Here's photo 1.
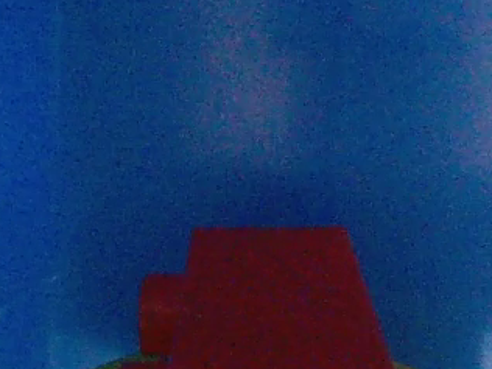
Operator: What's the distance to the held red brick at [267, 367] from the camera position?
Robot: 0.059 metres
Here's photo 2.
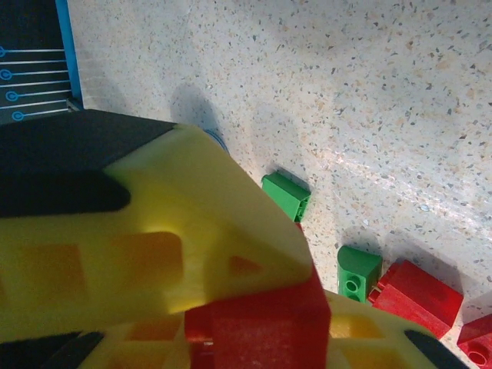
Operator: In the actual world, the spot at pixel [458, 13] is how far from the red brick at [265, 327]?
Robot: 0.174 metres
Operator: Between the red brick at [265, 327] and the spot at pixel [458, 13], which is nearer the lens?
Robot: The red brick at [265, 327]
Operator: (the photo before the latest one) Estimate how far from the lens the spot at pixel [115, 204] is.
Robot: 0.108 metres
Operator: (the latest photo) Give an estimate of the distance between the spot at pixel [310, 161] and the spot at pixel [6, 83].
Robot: 0.560 metres
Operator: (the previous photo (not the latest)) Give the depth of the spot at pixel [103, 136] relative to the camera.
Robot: 0.105 metres
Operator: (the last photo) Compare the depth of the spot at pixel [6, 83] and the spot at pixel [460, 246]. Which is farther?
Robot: The spot at pixel [6, 83]
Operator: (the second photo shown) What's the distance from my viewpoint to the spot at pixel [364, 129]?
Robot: 0.196 metres
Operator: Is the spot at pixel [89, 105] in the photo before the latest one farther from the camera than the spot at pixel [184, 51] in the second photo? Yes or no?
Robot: No
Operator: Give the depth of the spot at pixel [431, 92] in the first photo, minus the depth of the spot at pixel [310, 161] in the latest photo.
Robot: -0.138 metres
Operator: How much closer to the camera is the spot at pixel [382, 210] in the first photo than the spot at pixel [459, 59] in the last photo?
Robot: 0.048 metres
